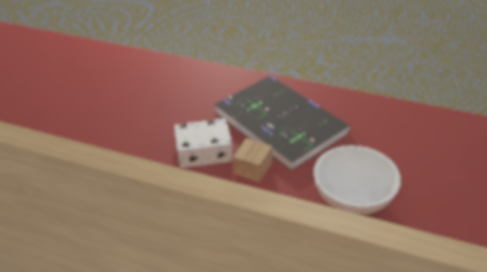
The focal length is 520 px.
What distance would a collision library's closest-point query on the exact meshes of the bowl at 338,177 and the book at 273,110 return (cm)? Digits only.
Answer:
5.5
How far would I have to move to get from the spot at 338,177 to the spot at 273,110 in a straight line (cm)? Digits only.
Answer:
20.6
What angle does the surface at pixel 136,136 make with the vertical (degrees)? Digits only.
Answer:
90
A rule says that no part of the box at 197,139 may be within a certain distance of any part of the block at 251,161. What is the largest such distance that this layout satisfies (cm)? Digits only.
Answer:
1.7
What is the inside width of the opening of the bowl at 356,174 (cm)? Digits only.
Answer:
12.6
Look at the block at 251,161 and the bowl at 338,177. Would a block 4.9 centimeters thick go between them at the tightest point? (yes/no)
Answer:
Yes.
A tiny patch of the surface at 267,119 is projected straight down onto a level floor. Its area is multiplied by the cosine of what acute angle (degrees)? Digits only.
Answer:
0
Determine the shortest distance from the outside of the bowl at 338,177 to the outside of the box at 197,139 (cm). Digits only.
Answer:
15.8
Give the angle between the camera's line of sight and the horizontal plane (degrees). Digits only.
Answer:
41
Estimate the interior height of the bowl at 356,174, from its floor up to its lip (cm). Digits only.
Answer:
5.3
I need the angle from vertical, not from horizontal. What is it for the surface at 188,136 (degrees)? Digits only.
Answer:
90
